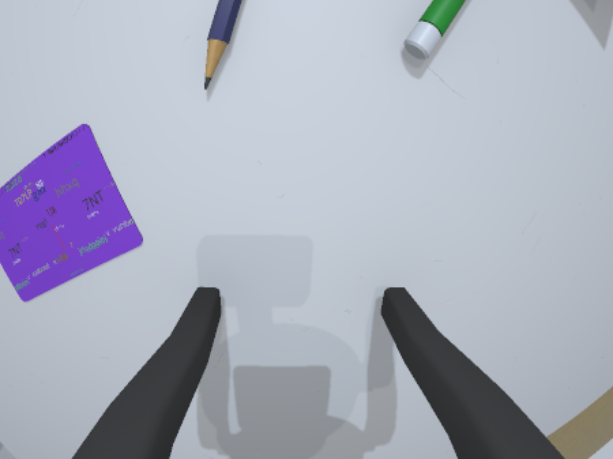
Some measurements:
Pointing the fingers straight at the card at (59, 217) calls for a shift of 102 mm to the left and 33 mm up.
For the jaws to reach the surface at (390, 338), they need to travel 42 mm to the right, 27 mm down and 9 mm forward.
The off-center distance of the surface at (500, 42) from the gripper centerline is 85 mm to the right.
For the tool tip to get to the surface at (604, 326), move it 240 mm to the right, 55 mm down and 14 mm forward.
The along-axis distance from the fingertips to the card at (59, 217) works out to 6 mm.
